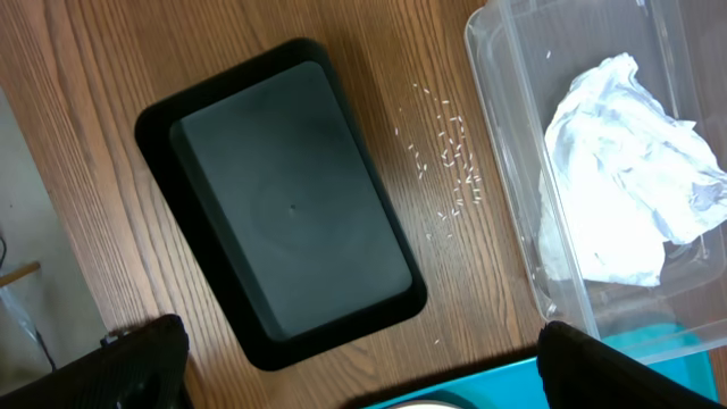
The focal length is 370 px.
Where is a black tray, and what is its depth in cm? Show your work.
Location: (251, 143)
Edge pixels: (221, 73), (337, 345)
Apparent size = sqrt((337 - 221)^2 + (345 - 73)^2) = 296 px
Real size ≈ 28.8 cm
Depth = focal length * real size / apparent size = 370 * 28.8 / 296 = 36.0 cm
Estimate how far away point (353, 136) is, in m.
0.360
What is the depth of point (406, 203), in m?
0.370
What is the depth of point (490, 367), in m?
0.396
